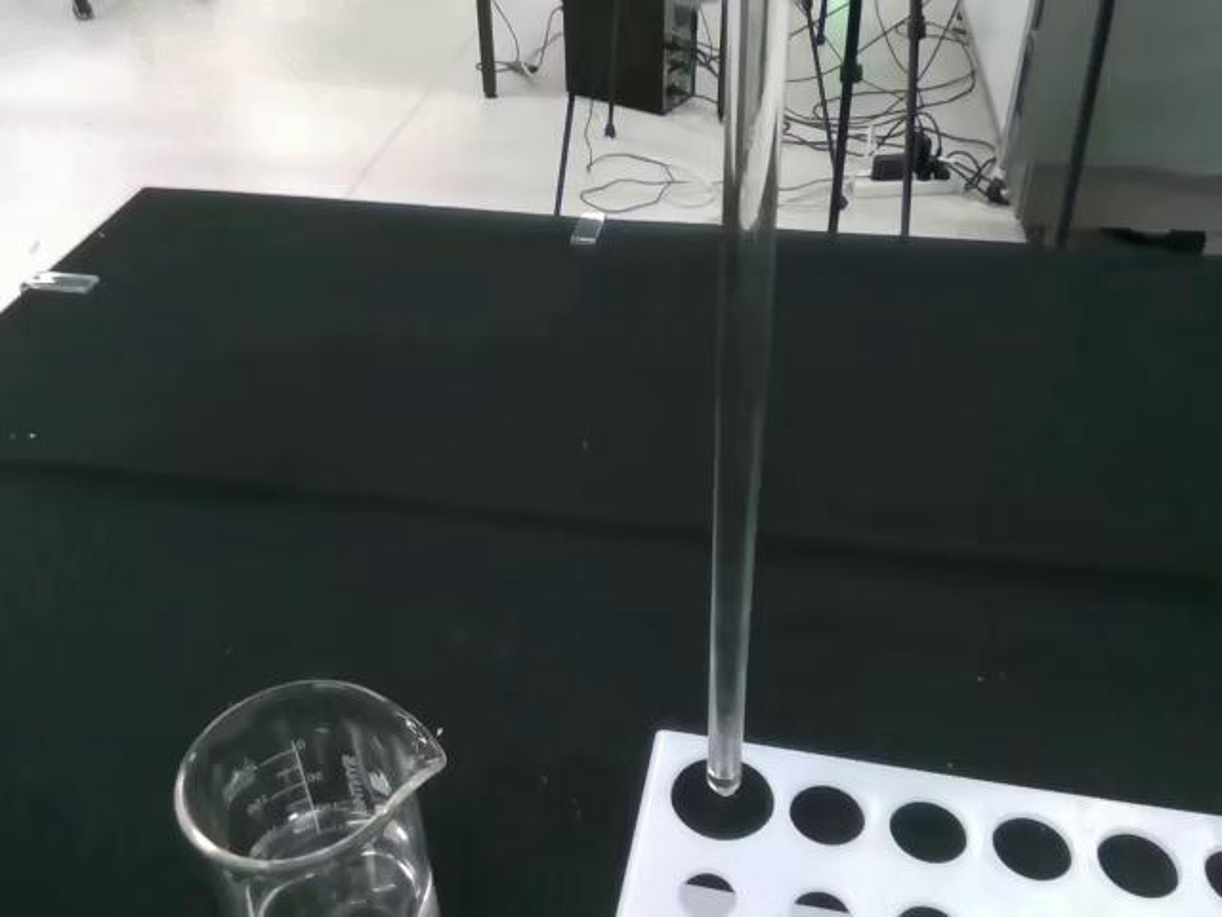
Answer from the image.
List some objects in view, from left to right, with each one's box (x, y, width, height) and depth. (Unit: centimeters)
glass beaker: [174, 680, 271, 237]; 39.5 cm
black computer tower: [563, 0, 136, 115]; 276.7 cm
white power strip: [619, 732, 603, 185]; 33.4 cm
white power strip: [852, 172, 112, 27]; 248.9 cm

